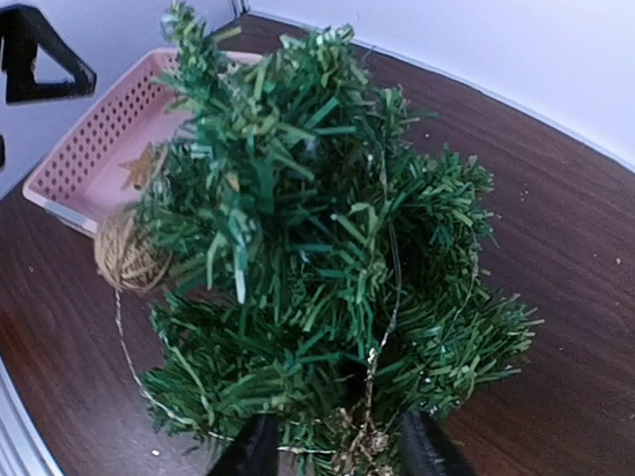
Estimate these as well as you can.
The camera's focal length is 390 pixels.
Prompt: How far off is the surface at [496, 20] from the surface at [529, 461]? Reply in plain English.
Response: Estimated: 526 mm.

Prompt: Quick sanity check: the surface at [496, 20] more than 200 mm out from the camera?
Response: Yes.

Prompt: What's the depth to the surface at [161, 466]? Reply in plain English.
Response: 294 mm.

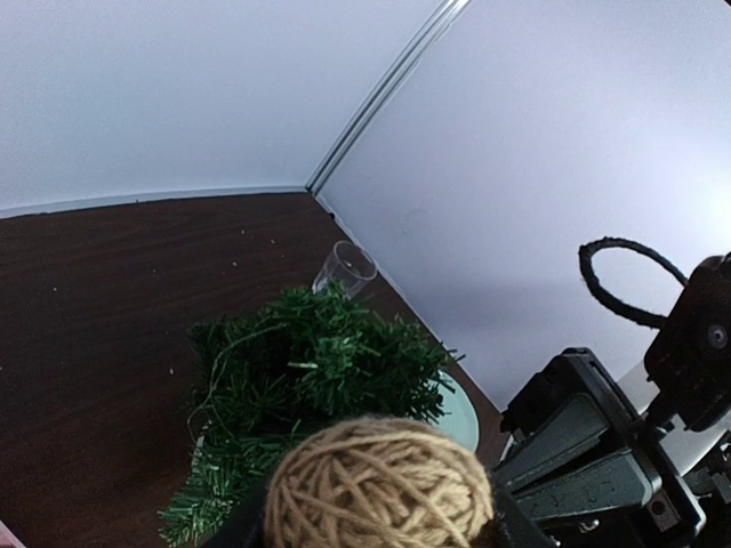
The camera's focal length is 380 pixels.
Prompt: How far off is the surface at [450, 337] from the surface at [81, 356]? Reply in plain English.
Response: Estimated: 704 mm.

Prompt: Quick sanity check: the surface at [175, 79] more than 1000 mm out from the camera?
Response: No.

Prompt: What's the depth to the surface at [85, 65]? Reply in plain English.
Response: 319 mm.

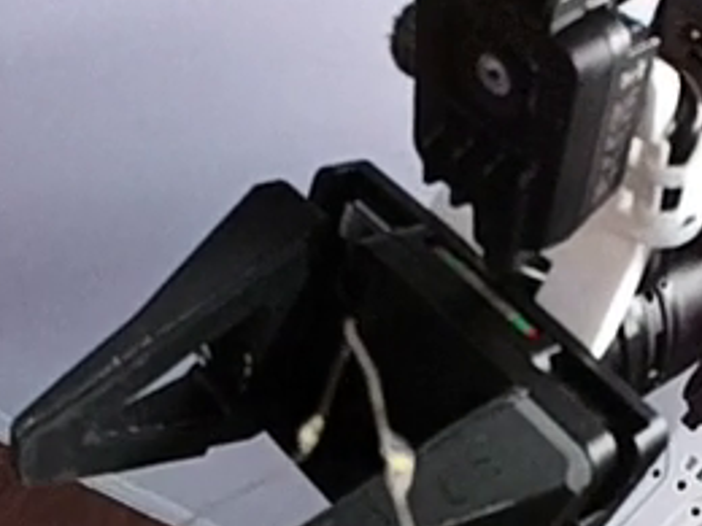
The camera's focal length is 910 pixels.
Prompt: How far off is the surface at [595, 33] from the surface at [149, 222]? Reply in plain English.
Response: Estimated: 602 mm.

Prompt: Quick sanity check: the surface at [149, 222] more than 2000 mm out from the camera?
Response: No.

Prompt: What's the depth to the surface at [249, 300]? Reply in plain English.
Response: 185 mm.

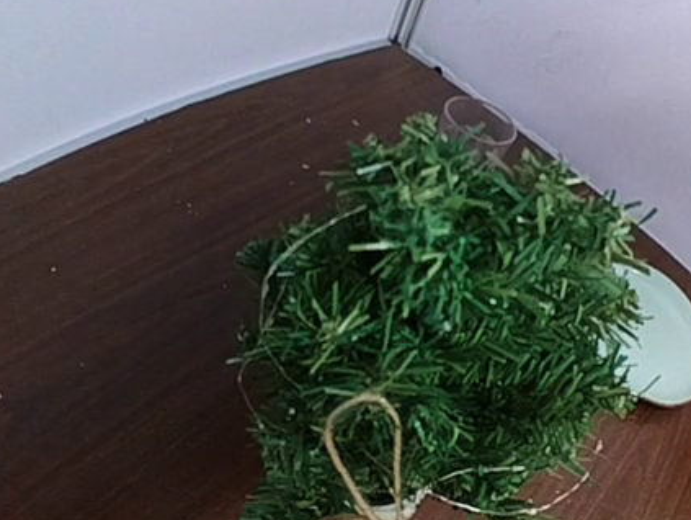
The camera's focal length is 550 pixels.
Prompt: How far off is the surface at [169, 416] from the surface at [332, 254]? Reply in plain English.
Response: Estimated: 241 mm.

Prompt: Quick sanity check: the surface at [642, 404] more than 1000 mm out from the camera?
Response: No.

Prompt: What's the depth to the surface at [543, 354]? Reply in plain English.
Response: 230 mm.

